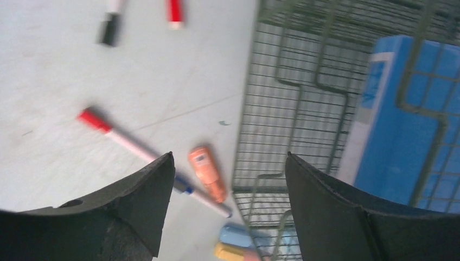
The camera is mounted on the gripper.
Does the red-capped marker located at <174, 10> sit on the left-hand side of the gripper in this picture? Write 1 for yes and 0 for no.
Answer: 1
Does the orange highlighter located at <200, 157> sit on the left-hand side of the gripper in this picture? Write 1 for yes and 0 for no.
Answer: 1
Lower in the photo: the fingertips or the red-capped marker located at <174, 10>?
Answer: the fingertips
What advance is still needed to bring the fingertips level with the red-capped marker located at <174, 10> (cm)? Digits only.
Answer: 17.0
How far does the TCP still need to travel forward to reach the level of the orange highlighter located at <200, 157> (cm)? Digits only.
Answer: 7.7
